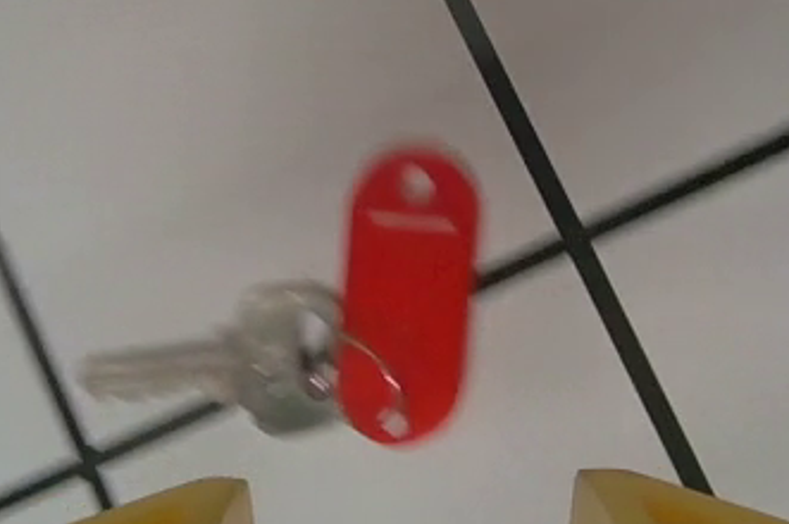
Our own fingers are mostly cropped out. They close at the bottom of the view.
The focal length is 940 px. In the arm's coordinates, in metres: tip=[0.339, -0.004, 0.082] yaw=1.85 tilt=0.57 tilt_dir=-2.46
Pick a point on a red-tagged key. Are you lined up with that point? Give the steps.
Red-tagged key: at (413, 294)
Going straight down, the gripper lands at: (505, 399)
Error right in the image ≈ -0.013 m
Error up in the image ≈ 0.018 m
Image right, in the arm's axes = (cos(yaw), sin(yaw)) = (cos(1.85), sin(1.85)) = (-0.276, 0.961)
Image up, in the arm's axes = (-sin(yaw), cos(yaw)) = (-0.961, -0.276)
Move = error right × image right + error up × image up = -0.013 × (-0.276, 0.961) + 0.018 × (-0.961, -0.276) = (-0.014, -0.017) m
Goal = tip + move = (0.339, -0.004) + (-0.014, -0.017) = (0.325, -0.021) m
Distance to move = √((-0.014)² + (-0.017)²) = 0.022 m
Lined up (within 0.02 m)? 0.022 ≥ 0.02, so no
